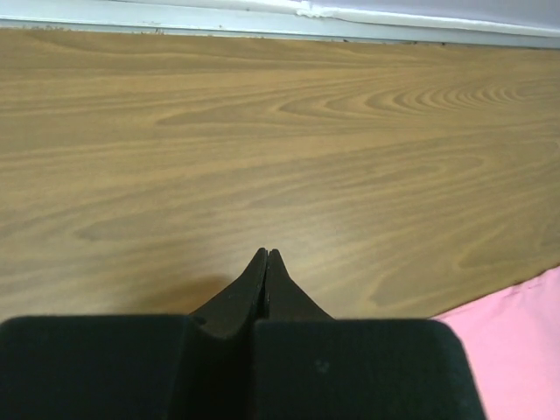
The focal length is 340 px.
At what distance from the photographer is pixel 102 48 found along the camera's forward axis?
239 millimetres

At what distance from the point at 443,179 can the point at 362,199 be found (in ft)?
0.344

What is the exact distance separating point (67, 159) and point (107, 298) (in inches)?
3.62

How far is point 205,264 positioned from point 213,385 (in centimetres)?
19.3

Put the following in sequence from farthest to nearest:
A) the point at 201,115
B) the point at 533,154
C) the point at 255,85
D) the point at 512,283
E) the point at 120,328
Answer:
the point at 533,154, the point at 512,283, the point at 255,85, the point at 201,115, the point at 120,328

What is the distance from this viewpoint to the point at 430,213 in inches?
12.90

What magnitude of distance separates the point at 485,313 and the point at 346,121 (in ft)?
0.747

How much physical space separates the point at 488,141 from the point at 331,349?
17.05 inches

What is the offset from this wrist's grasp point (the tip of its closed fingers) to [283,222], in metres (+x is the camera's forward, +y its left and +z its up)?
(0.117, -0.007, 0.010)

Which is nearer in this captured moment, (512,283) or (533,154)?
(512,283)

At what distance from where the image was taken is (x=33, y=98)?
21.6cm

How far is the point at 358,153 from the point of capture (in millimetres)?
309

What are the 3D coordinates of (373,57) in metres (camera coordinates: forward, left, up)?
(0.342, -0.091, 0.158)

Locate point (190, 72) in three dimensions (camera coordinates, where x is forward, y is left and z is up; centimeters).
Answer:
(26.1, 7.1, 11.0)

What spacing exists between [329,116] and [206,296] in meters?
0.185

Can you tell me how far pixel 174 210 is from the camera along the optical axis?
0.236 m

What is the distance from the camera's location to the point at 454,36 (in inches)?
16.24

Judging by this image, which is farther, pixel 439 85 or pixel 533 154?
pixel 533 154

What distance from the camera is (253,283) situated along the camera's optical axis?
0.103 m

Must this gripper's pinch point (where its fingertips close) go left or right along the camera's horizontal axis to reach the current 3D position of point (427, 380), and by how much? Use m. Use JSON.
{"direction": "right", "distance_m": 0.019}

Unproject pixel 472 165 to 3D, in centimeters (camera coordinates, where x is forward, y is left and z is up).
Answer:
(36.7, -20.5, 5.3)

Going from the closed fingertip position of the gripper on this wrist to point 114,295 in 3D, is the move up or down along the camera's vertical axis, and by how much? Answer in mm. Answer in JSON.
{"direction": "down", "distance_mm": 34}

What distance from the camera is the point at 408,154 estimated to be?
33.2 cm

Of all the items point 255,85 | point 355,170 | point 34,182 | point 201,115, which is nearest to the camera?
point 34,182

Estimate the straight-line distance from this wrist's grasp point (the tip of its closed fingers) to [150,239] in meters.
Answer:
0.112

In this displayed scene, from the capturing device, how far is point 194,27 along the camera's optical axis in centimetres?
27.4

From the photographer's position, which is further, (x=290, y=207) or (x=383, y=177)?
(x=383, y=177)
